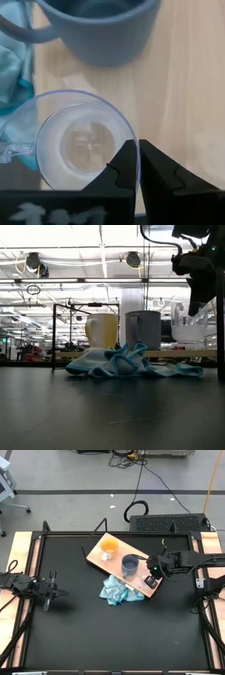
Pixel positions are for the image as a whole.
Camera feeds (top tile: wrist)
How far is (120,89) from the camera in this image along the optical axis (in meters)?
0.195

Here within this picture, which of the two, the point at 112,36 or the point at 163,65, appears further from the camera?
the point at 163,65

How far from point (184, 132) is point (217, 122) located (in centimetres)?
3.3

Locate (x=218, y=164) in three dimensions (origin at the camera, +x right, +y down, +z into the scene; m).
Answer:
(0.099, 0.049, 0.185)

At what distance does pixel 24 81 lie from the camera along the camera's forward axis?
214 mm

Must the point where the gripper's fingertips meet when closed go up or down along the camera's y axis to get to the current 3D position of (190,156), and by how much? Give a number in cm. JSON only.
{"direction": "down", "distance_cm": 2.2}

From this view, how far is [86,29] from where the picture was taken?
0.111 metres

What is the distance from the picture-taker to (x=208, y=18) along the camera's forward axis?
0.199 metres

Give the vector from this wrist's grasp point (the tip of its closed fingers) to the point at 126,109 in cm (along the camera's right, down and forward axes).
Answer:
(0.1, -2.2, 8.4)

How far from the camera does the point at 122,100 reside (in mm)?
194

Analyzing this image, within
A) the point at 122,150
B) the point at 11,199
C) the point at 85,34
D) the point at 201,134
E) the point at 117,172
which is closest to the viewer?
the point at 11,199

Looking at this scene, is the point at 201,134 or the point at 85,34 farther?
the point at 201,134

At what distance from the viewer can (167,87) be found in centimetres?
19.4

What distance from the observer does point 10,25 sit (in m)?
0.150

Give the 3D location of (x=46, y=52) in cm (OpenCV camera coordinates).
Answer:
(-6.5, -5.9, 20.0)

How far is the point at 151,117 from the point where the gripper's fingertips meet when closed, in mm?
87

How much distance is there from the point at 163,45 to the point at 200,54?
0.038 metres

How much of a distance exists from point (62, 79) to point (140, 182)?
13.7 cm

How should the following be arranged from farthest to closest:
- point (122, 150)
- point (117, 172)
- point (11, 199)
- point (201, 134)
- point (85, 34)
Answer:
point (201, 134), point (85, 34), point (122, 150), point (117, 172), point (11, 199)

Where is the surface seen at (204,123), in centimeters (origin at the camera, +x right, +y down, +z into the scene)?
(8.7, 1.0, 19.0)

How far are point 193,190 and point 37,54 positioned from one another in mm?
190

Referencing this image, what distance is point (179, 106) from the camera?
0.192m

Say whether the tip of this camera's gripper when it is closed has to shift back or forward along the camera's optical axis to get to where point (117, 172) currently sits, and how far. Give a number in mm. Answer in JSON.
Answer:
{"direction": "back", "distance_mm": 41}

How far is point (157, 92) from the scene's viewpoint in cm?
19.4

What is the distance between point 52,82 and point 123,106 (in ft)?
0.239

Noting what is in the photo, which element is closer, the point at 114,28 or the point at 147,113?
the point at 114,28

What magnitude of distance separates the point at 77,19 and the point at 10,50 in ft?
0.487
